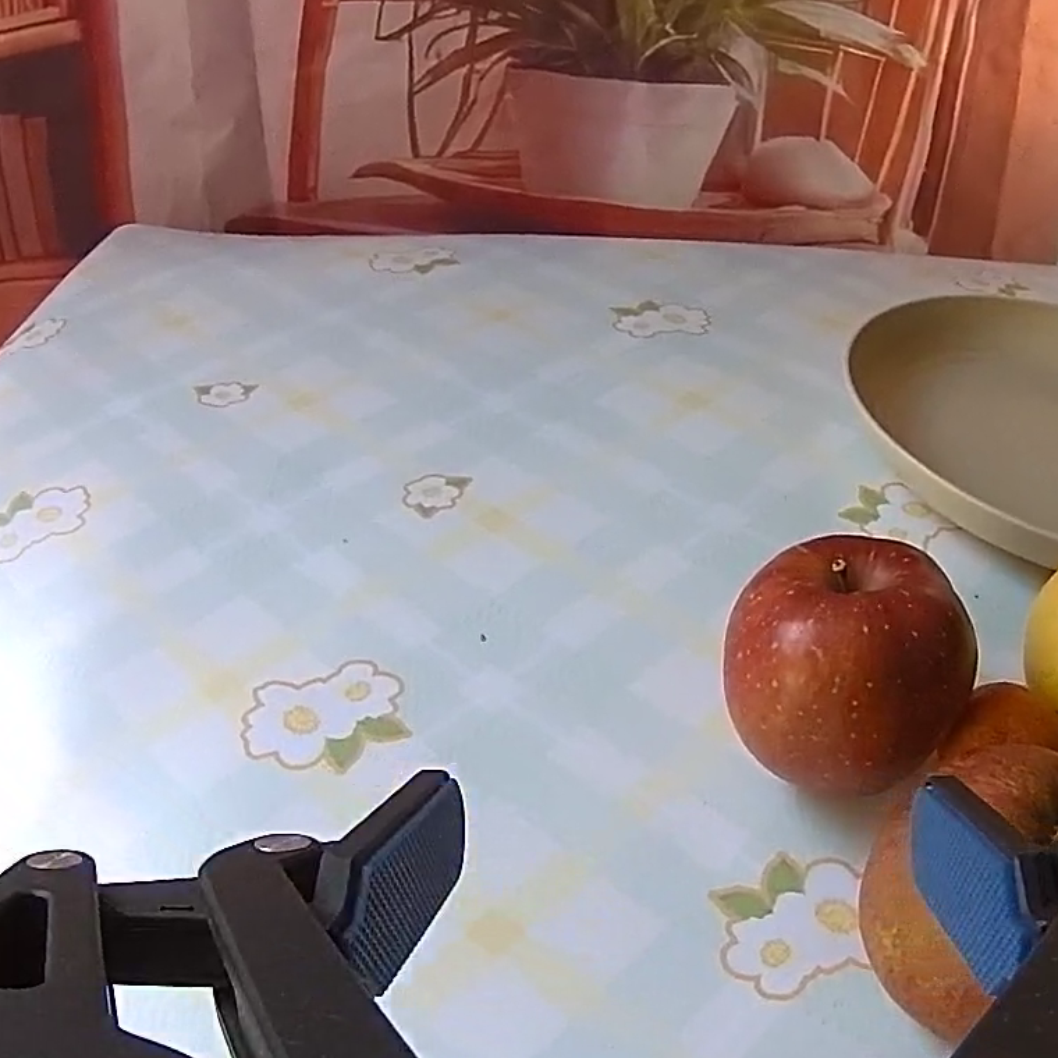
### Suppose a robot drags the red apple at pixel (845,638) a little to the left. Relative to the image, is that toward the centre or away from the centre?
toward the centre

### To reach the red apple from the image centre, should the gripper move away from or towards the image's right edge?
towards

